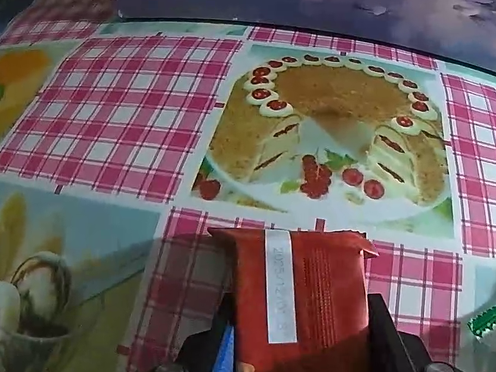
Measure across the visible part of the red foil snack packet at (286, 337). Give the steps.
Actual span: about 3.9 cm
Endpoints: (235, 338), (367, 336)
Apparent span = sqrt((367 - 235)^2 + (338 - 336)^2) = 132 px
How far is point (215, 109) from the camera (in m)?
0.18
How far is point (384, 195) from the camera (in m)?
0.16
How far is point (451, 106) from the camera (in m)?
0.19
